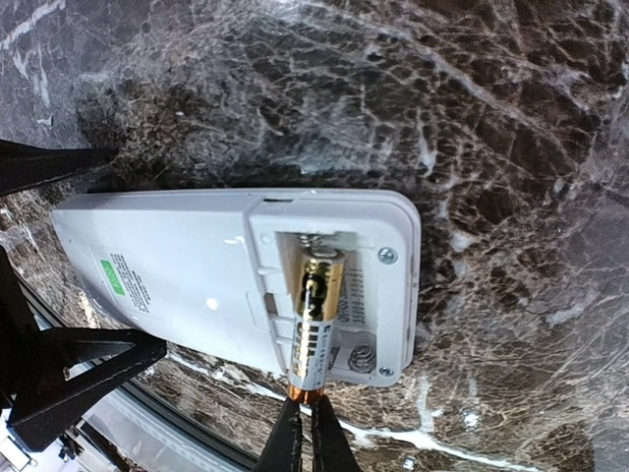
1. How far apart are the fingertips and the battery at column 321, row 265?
Approximately 1.9 inches
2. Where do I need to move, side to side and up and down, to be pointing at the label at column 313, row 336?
0.1 inches right and 1.2 inches up
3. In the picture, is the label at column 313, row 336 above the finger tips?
Yes
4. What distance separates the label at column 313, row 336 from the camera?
Approximately 3.1 inches
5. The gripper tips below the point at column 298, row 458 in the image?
No
